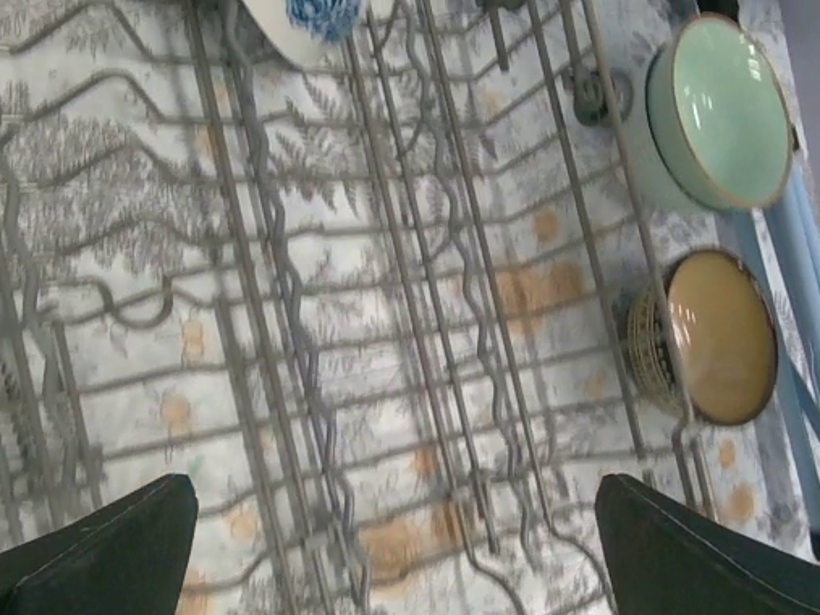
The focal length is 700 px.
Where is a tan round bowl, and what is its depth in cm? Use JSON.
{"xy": [722, 337], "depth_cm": 44.0}
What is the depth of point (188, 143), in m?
0.323
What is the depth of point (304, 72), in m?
0.359
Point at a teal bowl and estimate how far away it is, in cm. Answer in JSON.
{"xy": [717, 102], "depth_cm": 45.0}
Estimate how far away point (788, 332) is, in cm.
54.8
